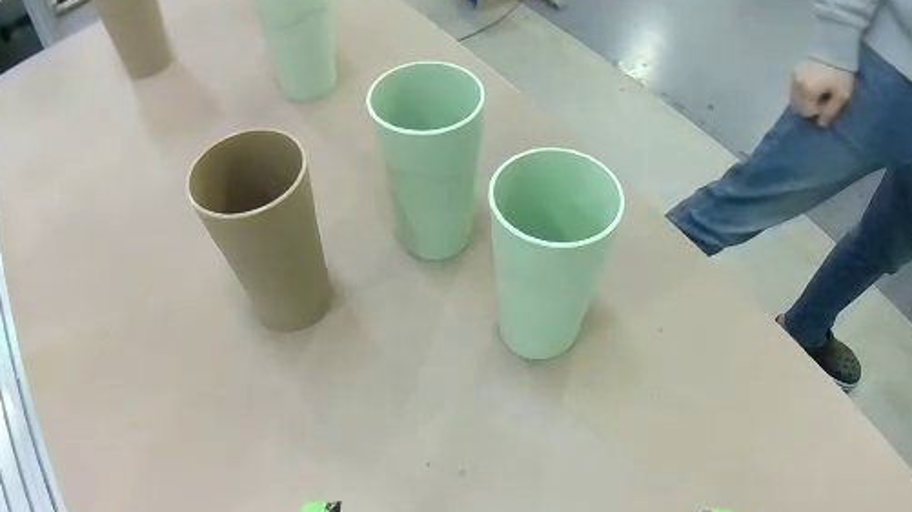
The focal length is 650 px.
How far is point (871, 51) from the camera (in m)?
0.725
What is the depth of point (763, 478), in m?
0.470
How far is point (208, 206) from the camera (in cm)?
44.8
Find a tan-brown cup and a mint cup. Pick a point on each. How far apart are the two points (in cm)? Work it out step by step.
Tan-brown cup: at (248, 183), depth ≈ 48.4 cm
Mint cup: at (556, 201), depth ≈ 46.4 cm
Gap across the image ≈ 23.7 cm
Depth gap = 48.4 − 46.4 = 2.0 cm
Straight-line distance = √(gap across the image² + depth gap²) = √(23.7² + 2.0²) = 23.8 cm
